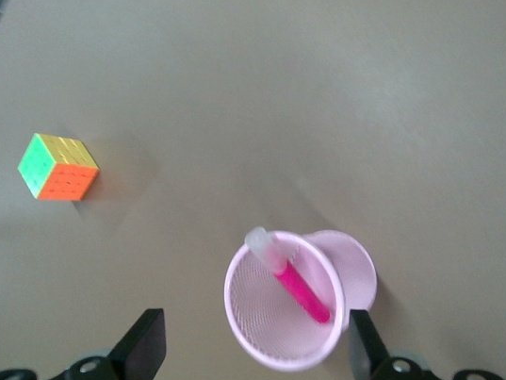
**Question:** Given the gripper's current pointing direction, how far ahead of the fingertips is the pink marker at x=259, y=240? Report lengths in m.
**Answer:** 0.077

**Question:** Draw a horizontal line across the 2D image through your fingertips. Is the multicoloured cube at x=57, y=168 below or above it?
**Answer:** Above

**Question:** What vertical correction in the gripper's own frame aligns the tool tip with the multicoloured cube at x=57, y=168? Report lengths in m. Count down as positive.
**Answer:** -0.074

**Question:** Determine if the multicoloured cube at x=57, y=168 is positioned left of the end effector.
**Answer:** Yep

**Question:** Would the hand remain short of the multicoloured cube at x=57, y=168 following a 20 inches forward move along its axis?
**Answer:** Nope

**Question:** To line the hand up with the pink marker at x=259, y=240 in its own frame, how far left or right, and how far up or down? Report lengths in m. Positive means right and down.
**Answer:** (-0.003, -0.028)

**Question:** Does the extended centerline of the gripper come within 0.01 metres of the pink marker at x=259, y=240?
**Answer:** Nope

